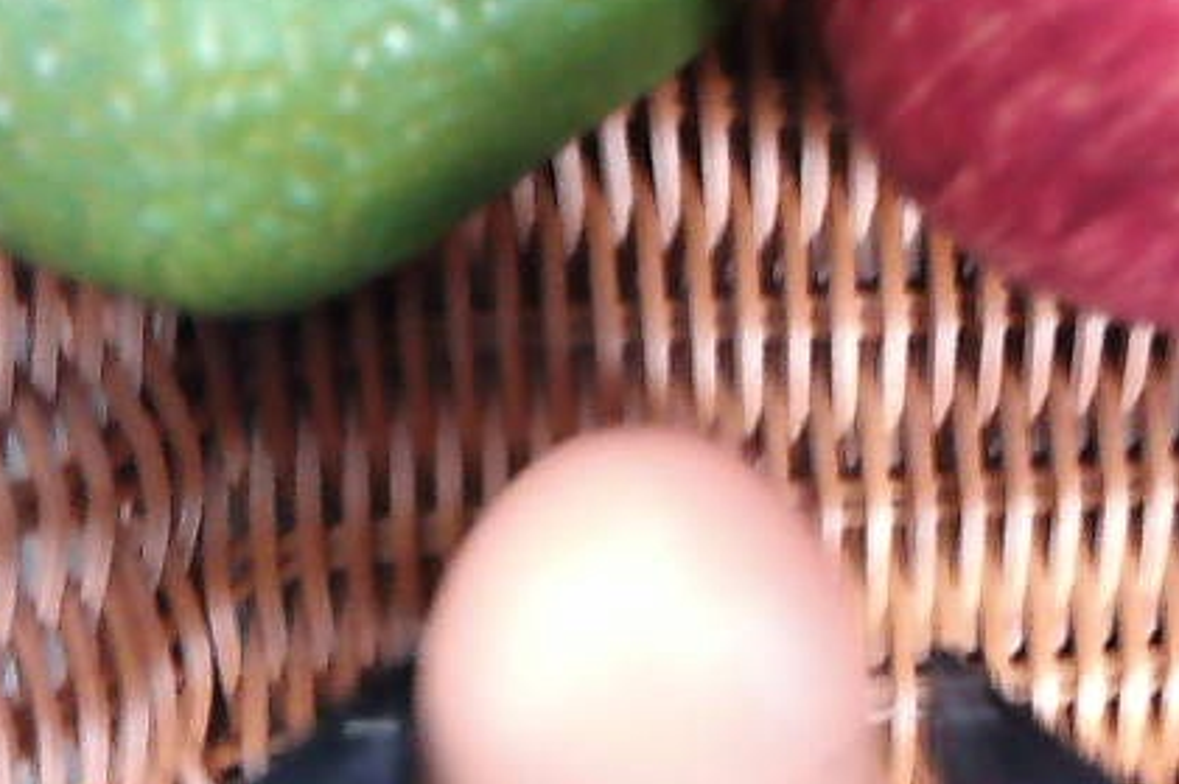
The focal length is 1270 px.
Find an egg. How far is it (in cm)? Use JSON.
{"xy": [648, 740], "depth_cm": 10.6}
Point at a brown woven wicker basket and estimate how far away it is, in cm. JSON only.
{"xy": [88, 539], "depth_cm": 12.8}
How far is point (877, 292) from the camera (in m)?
0.138
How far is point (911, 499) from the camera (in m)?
0.141
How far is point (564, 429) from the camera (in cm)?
14.0
